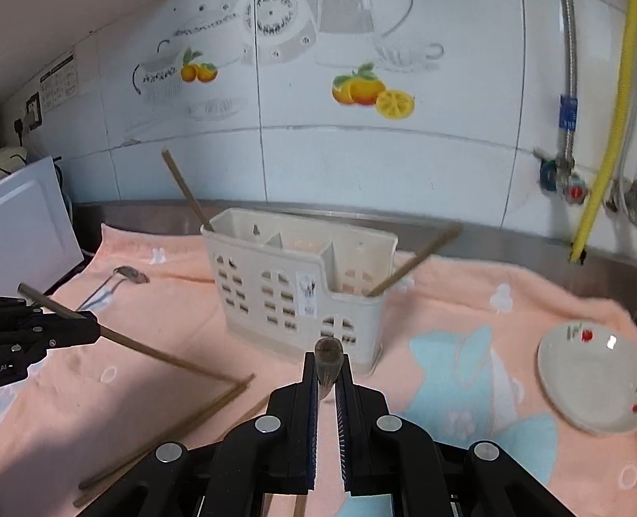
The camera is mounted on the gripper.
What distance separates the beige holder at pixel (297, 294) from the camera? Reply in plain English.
Seen from the camera, the beige holder at pixel (297, 294) lies at a depth of 11.5 inches.
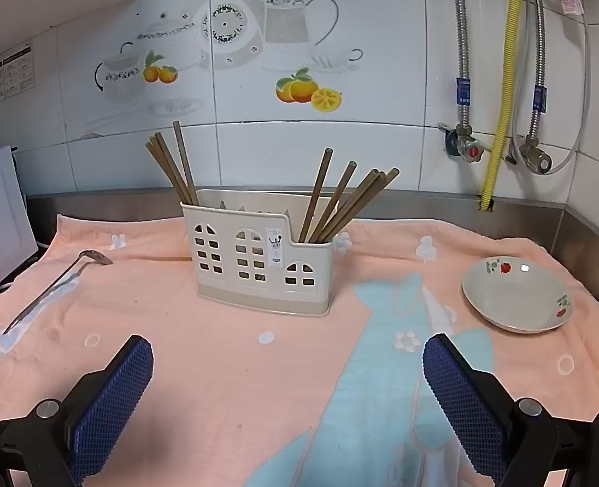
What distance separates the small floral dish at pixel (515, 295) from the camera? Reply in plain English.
Seen from the camera, the small floral dish at pixel (515, 295) lies at a depth of 17.1 inches.
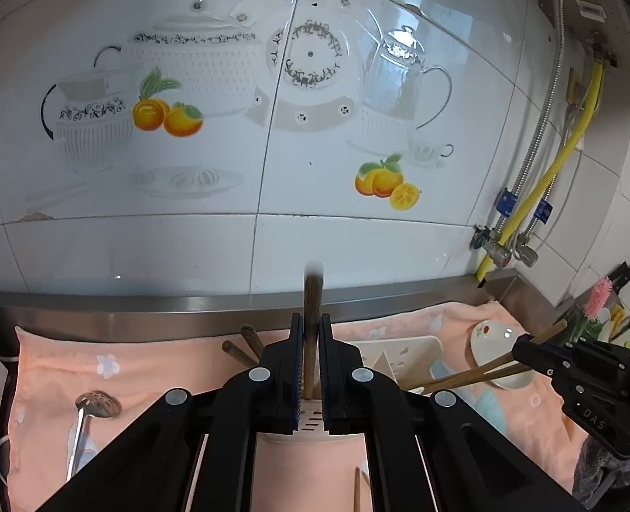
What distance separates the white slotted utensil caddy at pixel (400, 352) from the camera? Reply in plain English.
Seen from the camera, the white slotted utensil caddy at pixel (400, 352) lies at a depth of 11.3 inches.
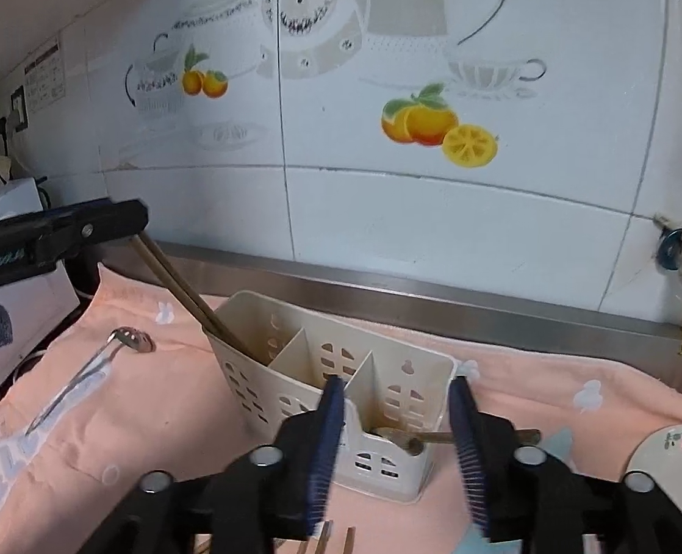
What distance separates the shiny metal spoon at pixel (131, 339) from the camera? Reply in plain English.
Seen from the camera, the shiny metal spoon at pixel (131, 339) lies at a depth of 17.7 inches.
